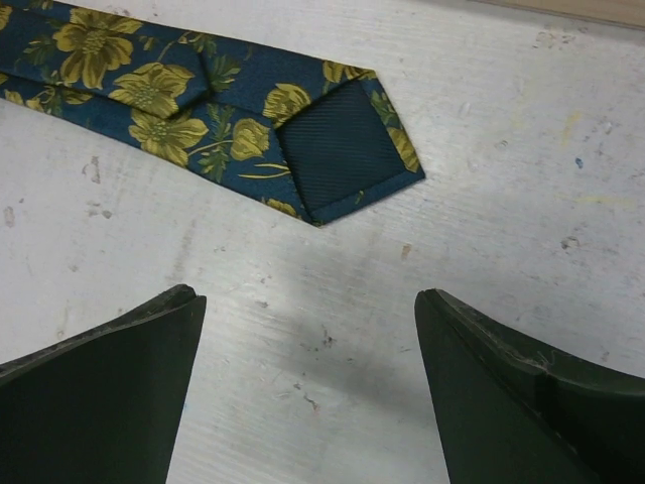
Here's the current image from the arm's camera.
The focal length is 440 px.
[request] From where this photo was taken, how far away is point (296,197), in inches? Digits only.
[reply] 7.5
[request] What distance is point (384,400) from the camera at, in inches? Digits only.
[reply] 7.4
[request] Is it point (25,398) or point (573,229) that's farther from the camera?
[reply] point (573,229)
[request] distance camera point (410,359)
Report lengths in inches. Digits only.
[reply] 7.3
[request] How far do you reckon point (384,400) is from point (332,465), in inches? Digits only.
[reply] 1.5
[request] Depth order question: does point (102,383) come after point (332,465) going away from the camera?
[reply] No.
